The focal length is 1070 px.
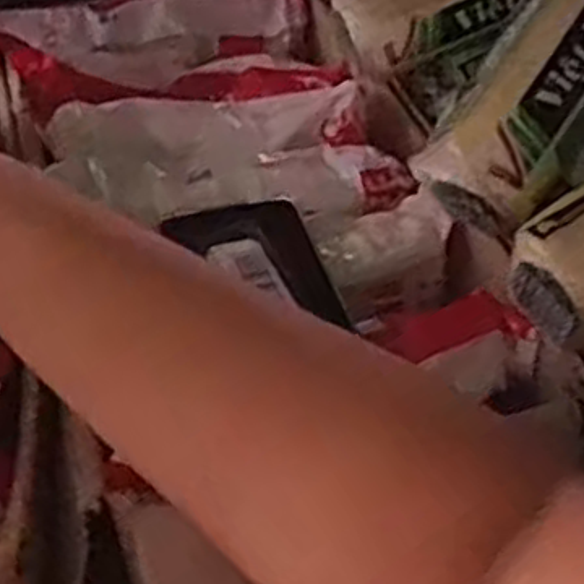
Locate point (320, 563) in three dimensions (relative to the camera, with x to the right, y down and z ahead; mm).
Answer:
(10, 95, 375)

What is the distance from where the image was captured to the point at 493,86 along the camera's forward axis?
0.52 metres

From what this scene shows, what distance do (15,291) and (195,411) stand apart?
0.07m

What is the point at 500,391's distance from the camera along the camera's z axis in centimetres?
52.2

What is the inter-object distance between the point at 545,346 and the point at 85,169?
0.897 feet

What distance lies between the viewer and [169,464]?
38.0 cm

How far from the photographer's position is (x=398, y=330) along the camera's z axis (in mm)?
534

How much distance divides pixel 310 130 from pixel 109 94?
0.434 ft

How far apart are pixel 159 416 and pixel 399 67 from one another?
1.005ft

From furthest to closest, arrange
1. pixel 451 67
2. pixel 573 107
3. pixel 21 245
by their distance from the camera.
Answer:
pixel 451 67 > pixel 573 107 > pixel 21 245

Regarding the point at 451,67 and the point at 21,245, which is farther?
the point at 451,67

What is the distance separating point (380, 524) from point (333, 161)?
29.8 centimetres

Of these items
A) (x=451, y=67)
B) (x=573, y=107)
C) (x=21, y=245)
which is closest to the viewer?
(x=21, y=245)

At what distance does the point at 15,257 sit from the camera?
1.178 ft

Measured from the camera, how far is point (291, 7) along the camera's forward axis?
29.06 inches

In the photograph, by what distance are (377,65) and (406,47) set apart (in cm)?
2.1

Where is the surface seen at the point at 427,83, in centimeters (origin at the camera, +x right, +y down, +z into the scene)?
(8.1, -12.5, 63.7)

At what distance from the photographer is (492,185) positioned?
0.51m

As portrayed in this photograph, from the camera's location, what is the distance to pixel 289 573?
1.246 ft

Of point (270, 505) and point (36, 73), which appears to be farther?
point (36, 73)

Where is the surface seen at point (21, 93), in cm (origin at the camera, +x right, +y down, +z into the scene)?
(-17.0, -12.5, 67.6)

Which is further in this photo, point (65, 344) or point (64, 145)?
point (64, 145)

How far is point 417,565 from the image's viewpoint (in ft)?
1.19
